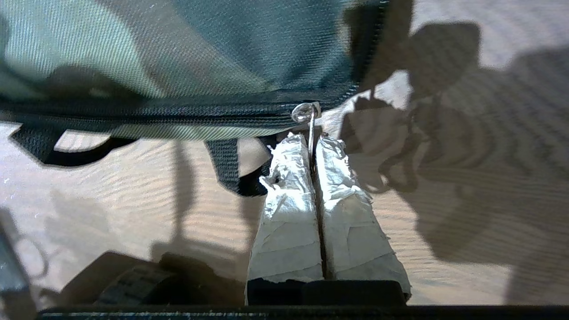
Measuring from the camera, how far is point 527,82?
0.808 feet

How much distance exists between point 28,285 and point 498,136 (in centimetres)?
77.0

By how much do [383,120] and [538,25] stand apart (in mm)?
140

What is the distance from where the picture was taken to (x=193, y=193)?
365mm

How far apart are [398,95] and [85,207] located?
1.474 ft

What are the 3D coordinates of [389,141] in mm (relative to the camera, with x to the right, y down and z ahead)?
(104, -21, 287)

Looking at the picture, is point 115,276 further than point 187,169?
Yes

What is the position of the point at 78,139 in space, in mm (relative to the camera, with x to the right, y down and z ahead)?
(-276, -30, 379)

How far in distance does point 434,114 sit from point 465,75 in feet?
0.137

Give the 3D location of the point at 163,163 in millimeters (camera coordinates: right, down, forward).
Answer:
(-155, 1, 362)

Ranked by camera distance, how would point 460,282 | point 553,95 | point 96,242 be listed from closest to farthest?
point 553,95, point 460,282, point 96,242

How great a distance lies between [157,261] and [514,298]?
0.449m

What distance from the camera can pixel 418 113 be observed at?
27.3cm

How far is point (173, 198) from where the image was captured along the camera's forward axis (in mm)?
376

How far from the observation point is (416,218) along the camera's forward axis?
1.006 feet

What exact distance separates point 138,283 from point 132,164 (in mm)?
151

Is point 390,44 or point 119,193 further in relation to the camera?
point 119,193

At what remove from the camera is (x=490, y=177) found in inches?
10.87

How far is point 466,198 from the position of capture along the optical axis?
288 millimetres

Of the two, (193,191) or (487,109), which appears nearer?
(487,109)

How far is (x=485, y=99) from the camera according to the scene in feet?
0.844

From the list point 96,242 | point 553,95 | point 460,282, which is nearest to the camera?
point 553,95

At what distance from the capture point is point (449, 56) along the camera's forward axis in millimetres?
254
